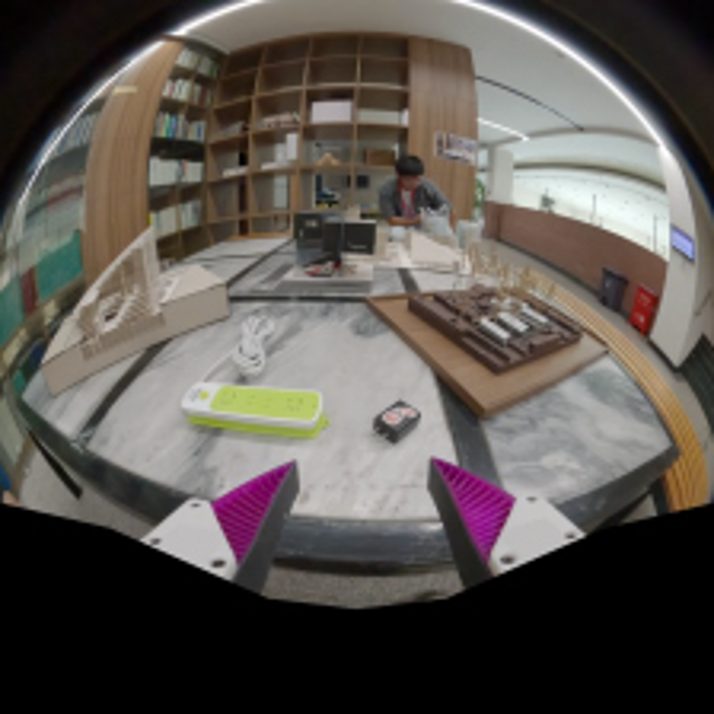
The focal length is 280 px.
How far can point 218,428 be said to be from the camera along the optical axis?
332 millimetres

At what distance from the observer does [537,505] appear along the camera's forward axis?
84 mm

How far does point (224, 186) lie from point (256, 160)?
73.5 cm

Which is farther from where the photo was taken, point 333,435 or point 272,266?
point 272,266

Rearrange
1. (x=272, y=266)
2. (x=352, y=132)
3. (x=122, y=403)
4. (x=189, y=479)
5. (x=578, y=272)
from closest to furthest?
(x=189, y=479) → (x=122, y=403) → (x=272, y=266) → (x=352, y=132) → (x=578, y=272)

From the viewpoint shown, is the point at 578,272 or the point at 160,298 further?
the point at 578,272

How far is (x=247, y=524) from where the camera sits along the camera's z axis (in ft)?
0.291

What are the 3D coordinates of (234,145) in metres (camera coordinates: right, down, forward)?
(-1.503, -2.579, 2.372)

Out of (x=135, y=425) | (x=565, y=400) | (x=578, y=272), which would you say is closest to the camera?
(x=135, y=425)

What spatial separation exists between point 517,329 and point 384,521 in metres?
0.462

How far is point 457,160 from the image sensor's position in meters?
2.232

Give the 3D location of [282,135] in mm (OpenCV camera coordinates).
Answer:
(-853, -2499, 2299)

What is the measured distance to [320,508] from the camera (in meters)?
0.252

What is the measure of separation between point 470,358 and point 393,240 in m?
1.460

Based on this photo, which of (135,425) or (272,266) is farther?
(272,266)

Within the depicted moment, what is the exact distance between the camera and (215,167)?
2.404m

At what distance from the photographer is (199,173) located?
2.142 metres

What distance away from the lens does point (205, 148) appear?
2.108 m

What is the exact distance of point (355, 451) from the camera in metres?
0.320

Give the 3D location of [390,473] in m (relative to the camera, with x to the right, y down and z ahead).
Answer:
(0.037, 0.131, 0.293)

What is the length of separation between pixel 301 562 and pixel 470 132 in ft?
11.245

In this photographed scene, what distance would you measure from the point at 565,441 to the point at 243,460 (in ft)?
1.463

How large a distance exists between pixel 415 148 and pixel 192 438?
3037 millimetres
